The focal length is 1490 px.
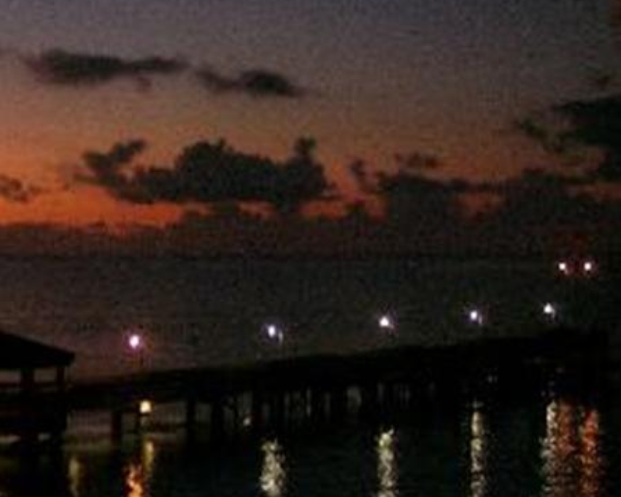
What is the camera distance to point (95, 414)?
69.9m

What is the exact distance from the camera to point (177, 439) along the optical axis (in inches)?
2398

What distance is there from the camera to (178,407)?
239 feet

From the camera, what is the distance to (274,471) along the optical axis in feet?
176

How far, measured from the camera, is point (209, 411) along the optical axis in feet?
239

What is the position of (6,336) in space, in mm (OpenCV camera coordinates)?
(-10586, 3091, 51650)

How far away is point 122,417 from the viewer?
64.9 metres

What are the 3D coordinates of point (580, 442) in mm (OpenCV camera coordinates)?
(11068, 7954, 63204)

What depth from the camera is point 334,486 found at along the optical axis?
167 ft

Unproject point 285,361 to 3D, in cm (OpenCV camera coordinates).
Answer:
(-112, 497, 6621)

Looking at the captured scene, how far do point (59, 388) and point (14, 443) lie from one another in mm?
3219

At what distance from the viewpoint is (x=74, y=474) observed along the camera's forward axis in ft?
168

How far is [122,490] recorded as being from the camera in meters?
48.5
